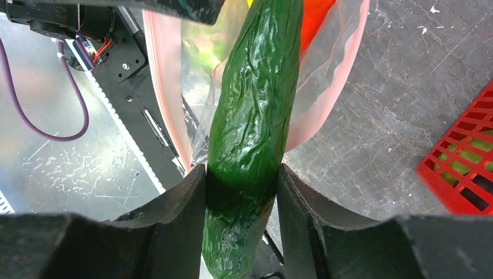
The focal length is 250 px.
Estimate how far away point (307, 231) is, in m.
0.07
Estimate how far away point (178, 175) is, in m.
0.43
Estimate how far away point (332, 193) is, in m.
0.38
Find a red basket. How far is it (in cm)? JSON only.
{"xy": [456, 165], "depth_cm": 26.6}
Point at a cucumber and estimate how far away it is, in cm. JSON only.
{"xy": [250, 121], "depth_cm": 12.0}
